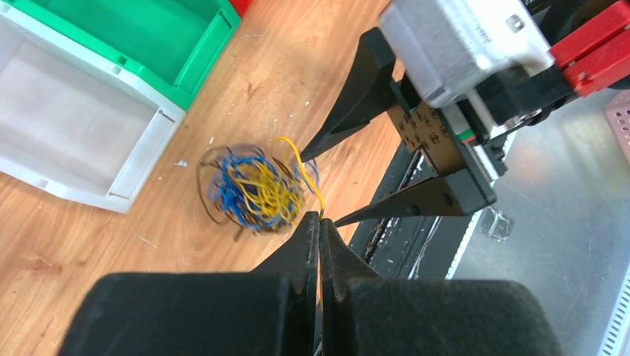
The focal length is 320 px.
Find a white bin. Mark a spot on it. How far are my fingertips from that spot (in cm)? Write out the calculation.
Where the fingertips would meet: at (319, 221), depth ≈ 14.9 cm
White bin: at (91, 122), depth ≈ 33.6 cm
Forward = object depth - fingertip depth = 33.6 - 14.9 = 18.7 cm
Right of the fingertips ≈ -24.2 cm
Down from the fingertips ≈ -8.1 cm
Straight-line distance = √(forward² + right² + down²) = √(18.7² + (-24.2)² + (-8.1)²) = 31.6 cm
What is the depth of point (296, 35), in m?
0.40
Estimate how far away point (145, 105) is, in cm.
35.0
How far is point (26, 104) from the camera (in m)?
0.32
